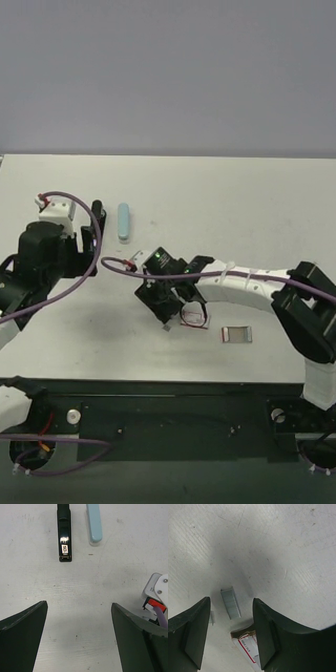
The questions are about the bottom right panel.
What's the spacing between the jaw tips and the red-and-white box near (246, 644)?
Roughly 2.3 in.

